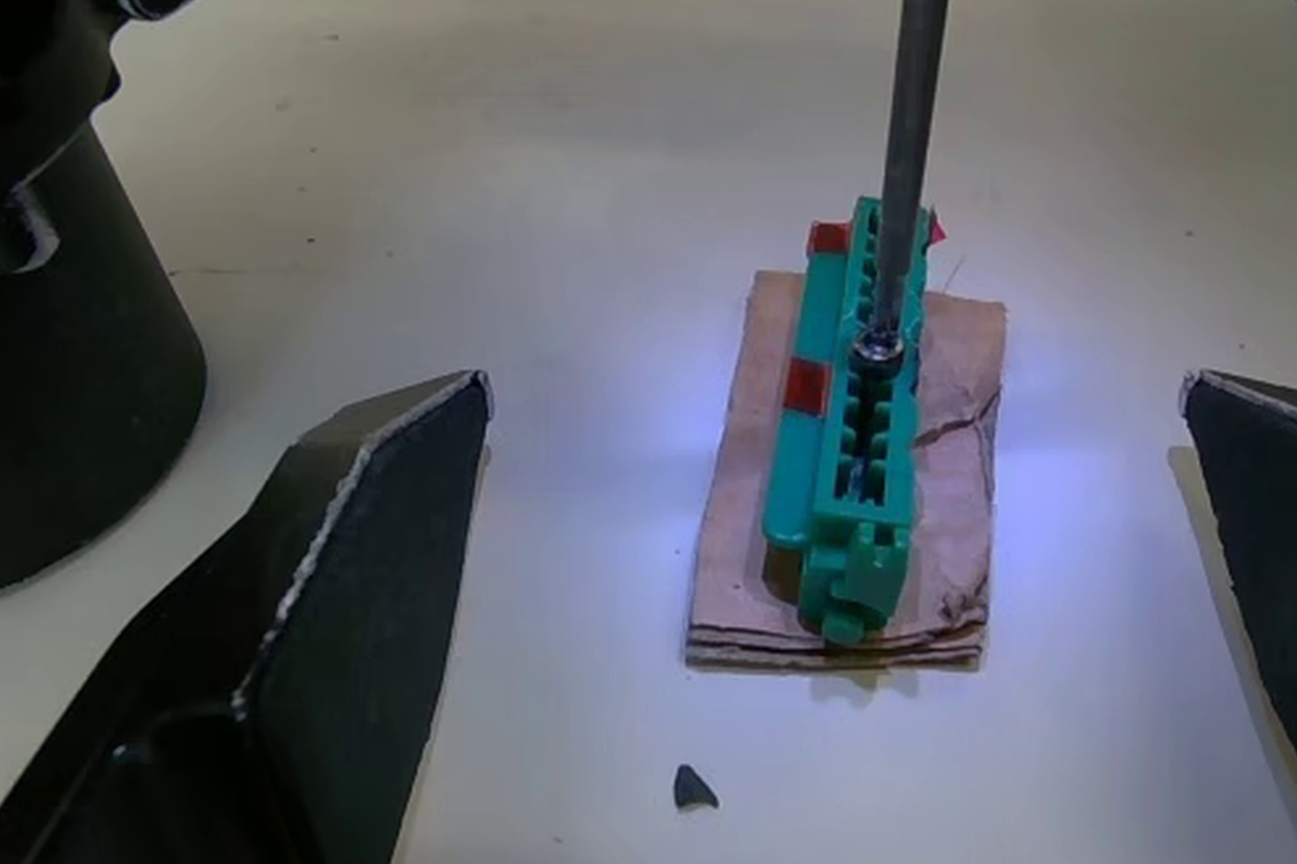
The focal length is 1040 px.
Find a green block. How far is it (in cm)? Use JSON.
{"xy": [838, 502], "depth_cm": 8.8}
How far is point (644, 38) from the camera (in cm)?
17.4
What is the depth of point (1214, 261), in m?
0.13
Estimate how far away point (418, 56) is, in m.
0.17
